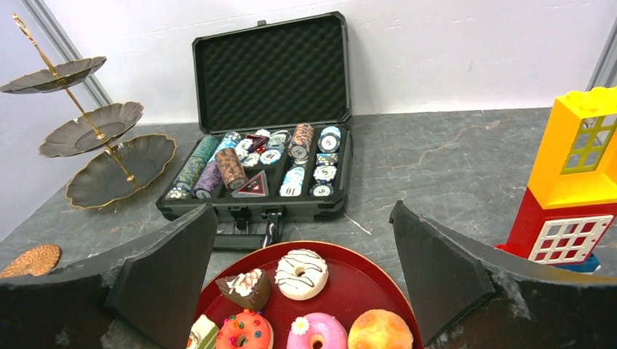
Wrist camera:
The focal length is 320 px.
When laying out callouts, which side of the orange bun, left or right, is nearer the gripper?
left
Which side of the gripper, left or right, faces toward the orange bun in the camera image?
right
If I widen the canvas only on the side where the orange sprinkled donut seen at [245, 332] lies relative to the gripper, do I extend the left or right edge?
left
